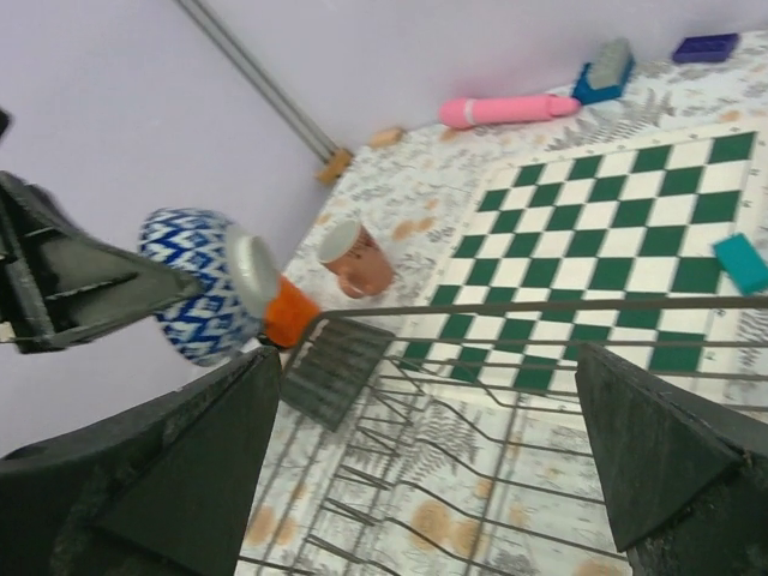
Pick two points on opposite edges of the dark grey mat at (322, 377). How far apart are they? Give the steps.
Physical span: about 12.3 cm
Edges: (301, 412), (357, 322)
Span in pixels = sqrt((357 - 301)^2 + (412 - 322)^2) = 106 px
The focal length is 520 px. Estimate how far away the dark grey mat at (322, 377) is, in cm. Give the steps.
Distance from the camera = focal length * physical span / span in pixels = 520 * 12.3 / 106 = 60.3 cm
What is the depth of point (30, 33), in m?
0.682
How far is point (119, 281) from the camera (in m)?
0.300
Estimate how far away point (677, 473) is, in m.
0.089
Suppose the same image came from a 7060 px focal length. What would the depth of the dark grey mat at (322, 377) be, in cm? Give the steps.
Distance from the camera = focal length * physical span / span in pixels = 7060 * 12.3 / 106 = 819.2 cm
